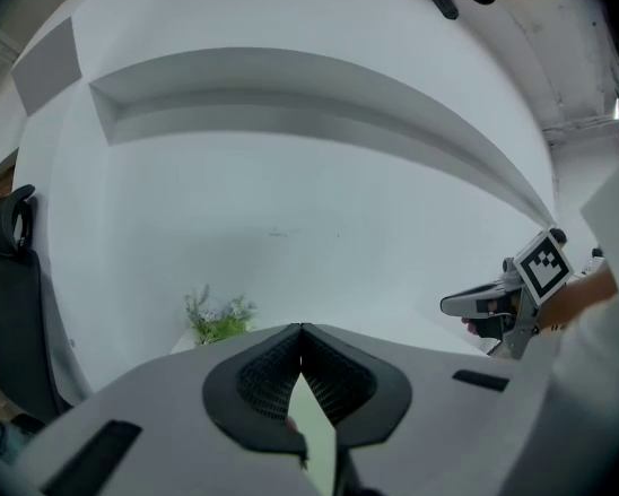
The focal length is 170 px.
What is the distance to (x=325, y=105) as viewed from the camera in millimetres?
427

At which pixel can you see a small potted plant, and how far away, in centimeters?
(219, 320), 35.1 centimeters

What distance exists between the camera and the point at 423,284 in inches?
23.68

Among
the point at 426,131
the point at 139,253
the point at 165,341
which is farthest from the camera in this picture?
the point at 426,131

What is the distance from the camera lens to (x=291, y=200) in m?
0.447

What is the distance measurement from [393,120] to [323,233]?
489 millimetres

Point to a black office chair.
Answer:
[7,286]

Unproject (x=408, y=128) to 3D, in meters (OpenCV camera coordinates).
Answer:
(0.377, -0.438, 0.506)

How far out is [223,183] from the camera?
0.396 metres

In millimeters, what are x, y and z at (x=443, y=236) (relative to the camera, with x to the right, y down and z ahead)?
(544, -39, 600)

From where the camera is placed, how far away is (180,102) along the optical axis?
0.321m

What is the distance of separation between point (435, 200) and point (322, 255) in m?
0.503

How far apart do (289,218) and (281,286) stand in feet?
0.627

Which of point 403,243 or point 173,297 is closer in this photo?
point 173,297

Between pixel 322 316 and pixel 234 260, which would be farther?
pixel 322 316

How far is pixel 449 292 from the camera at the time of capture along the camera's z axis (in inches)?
25.66

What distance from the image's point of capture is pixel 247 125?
38.8cm

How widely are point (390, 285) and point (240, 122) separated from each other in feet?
2.280

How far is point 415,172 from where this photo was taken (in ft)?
1.747
